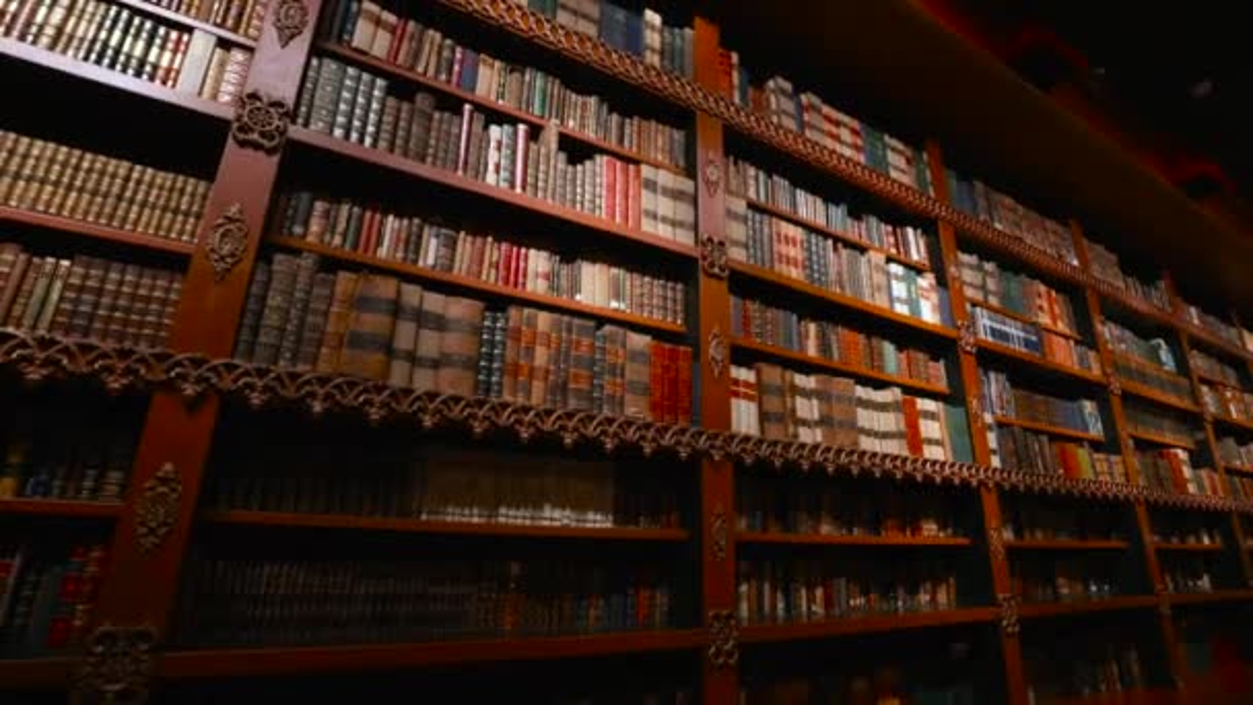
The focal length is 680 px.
More than 0.5 feet wide: is that true of the ornate carved rosette at column 157, row 508? Reply YES or NO.
=> NO
What distance separates the shelf at column 419, row 654 from the camera (feet)? A rough figure will do. Say it as you would aloud.
=> seven feet
How far does the camera sit from the ornate carved rosette at column 157, row 508 (feet)? A rough figure will do. Say it as you would aloud.
=> six feet
Let me know the length of the brown book at column 369, row 326. (Unit: feet) A rough figure will do. Say it as you would aloud.
=> one foot
how long the row of books at column 413, row 598 is (feet)? A rough figure will do. Say it as you would aloud.
=> five feet
